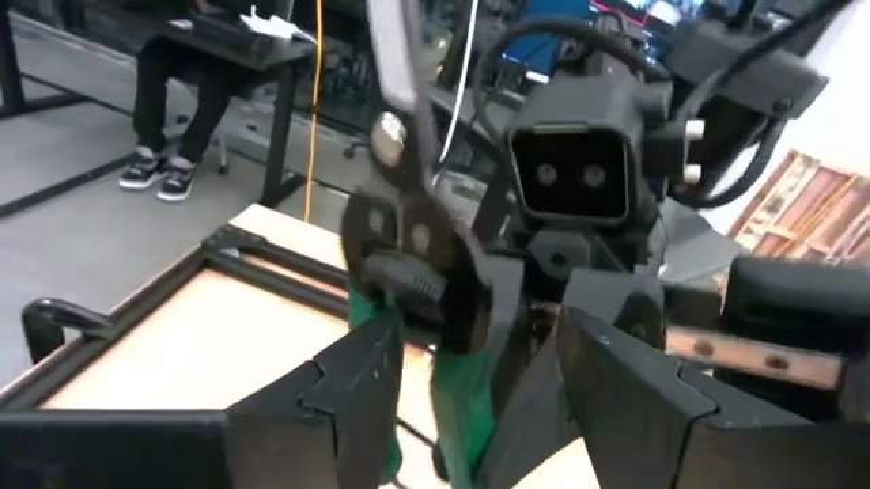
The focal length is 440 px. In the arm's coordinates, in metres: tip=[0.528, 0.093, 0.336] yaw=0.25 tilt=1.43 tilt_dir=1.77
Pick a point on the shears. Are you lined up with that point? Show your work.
Shears: pixel (413, 258)
Going straight down, the gripper lands at: (465, 354)
Error right in the image ≈ -0.021 m
Error up in the image ≈ 0.001 m
Image right, in the arm's axes = (cos(yaw), sin(yaw)) = (cos(0.25), sin(0.25)) = (0.969, 0.247)
Image up, in the arm's axes = (-sin(yaw), cos(yaw)) = (-0.247, 0.969)
Move = error right × image right + error up × image up = -0.021 × (0.969, 0.247) + 0.001 × (-0.247, 0.969) = (-0.021, -0.004) m
Target = tip + move = (0.528, 0.093) + (-0.021, -0.004) = (0.507, 0.089) m
Distance to move = √((-0.021)² + (-0.004)²) = 0.021 m
Lined up (within 0.02 m)? 0.021 ≥ 0.02, so no
